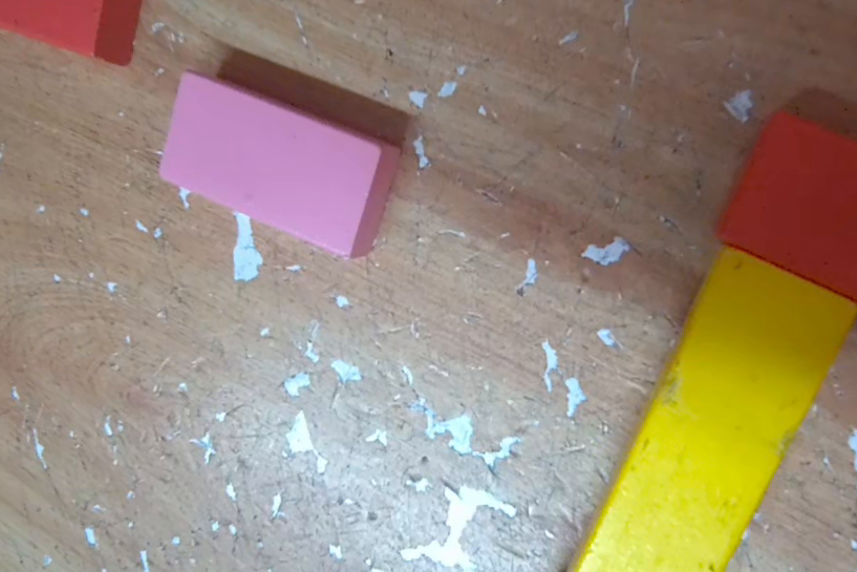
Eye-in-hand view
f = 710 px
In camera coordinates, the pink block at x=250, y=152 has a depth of 18.5 centimeters.
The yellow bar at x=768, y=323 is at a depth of 15.6 centimeters.
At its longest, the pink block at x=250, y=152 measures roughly 6.3 centimeters.
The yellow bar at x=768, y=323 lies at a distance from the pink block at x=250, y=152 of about 13.2 centimeters.
